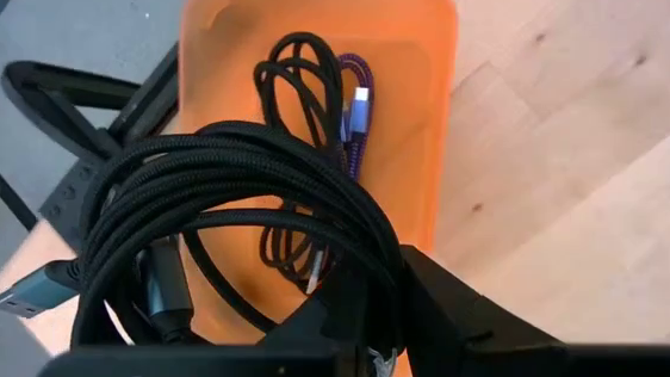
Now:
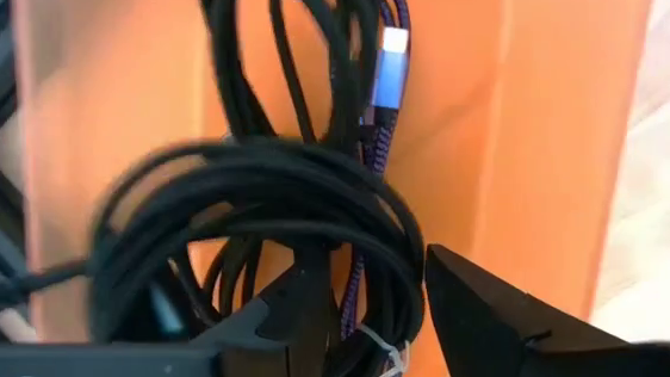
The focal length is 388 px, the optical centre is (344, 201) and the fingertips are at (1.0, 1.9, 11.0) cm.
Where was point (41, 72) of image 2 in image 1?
[184, 101]
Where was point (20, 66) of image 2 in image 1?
[179, 100]
